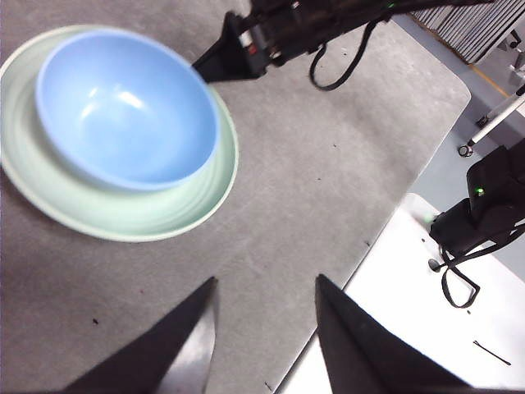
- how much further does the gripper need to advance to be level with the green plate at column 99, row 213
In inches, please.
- Moving straight along its axis, the tool tip reaches the level of the green plate at column 99, row 213 after 7.7 inches.
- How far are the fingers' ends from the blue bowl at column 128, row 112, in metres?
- The Euclidean distance from the gripper fingertips to the blue bowl at column 128, row 112 is 0.302 metres.
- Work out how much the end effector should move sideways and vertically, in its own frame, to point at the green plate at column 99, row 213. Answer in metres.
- To line the gripper up with the green plate at column 99, row 213 in its own frame, it should move 0.148 metres to the left and 0.055 metres down.
